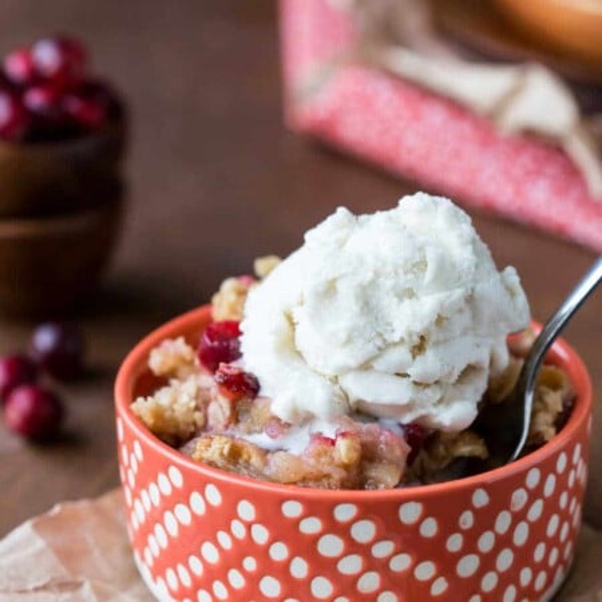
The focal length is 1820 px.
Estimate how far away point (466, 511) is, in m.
0.39
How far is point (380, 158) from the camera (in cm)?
71.2
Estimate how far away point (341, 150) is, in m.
0.73
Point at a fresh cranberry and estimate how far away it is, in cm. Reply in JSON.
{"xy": [34, 412], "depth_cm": 52.2}
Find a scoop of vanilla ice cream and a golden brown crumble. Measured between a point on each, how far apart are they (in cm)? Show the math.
Scoop of vanilla ice cream: at (383, 319), depth ≈ 40.1 cm
Golden brown crumble: at (324, 458), depth ≈ 39.2 cm
Offset in the image plane ≈ 3.3 cm
Depth offset = 40.1 − 39.2 = 0.9 cm
Total distance = √(offset in the image plane² + depth offset²) = √(3.3² + 0.9²) = 3.4 cm
